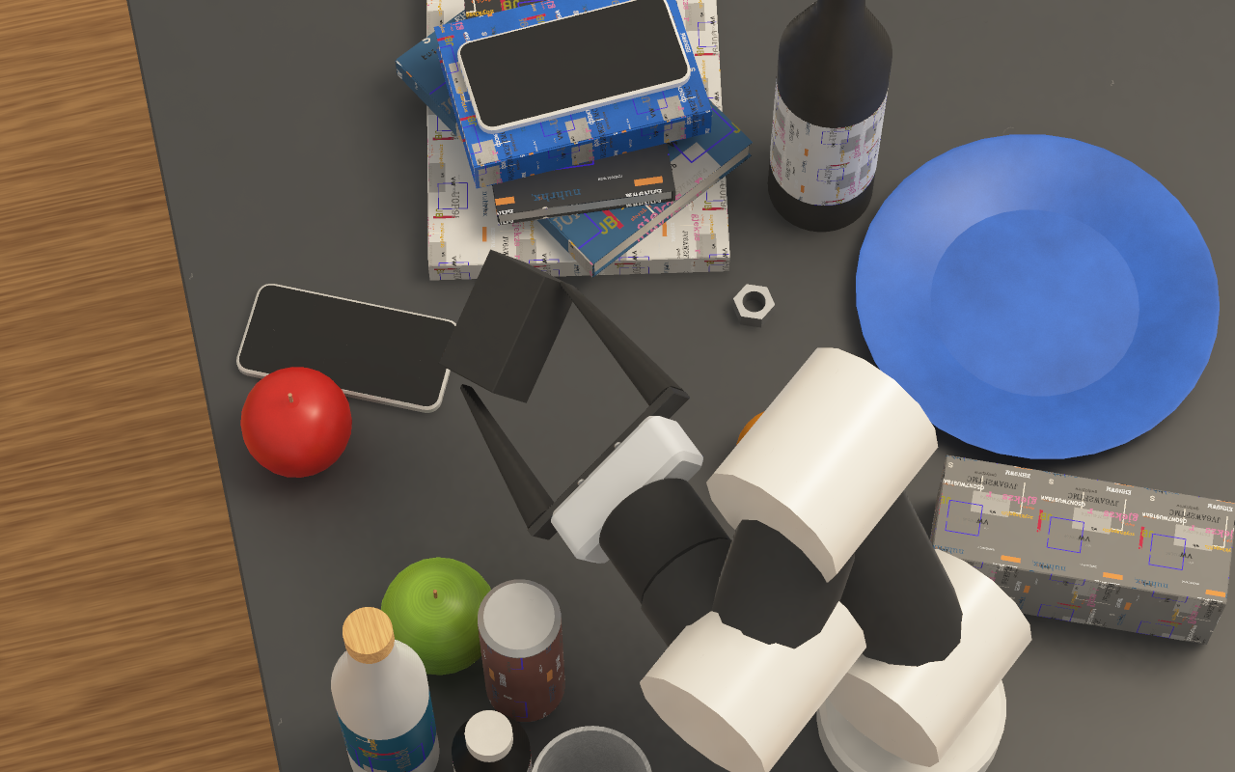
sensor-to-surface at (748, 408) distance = 2.16 metres
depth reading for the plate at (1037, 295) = 2.19 metres
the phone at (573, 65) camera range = 2.17 metres
